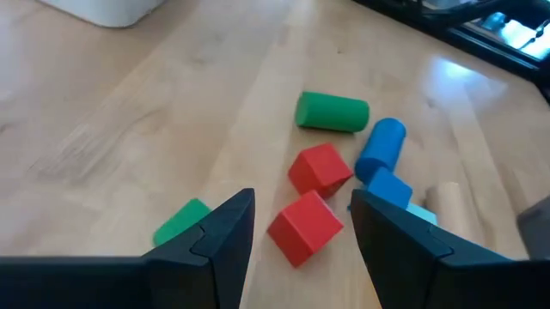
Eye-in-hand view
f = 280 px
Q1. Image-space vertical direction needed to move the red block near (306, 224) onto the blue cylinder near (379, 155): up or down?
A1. Up.

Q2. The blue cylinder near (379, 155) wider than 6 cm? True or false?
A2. False.

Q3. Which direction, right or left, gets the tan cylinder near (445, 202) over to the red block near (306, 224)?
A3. Left.

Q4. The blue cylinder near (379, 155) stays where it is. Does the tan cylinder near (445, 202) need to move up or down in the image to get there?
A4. Up.

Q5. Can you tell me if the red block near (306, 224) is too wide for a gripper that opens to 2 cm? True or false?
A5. True.

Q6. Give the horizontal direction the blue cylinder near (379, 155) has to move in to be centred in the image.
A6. Left.

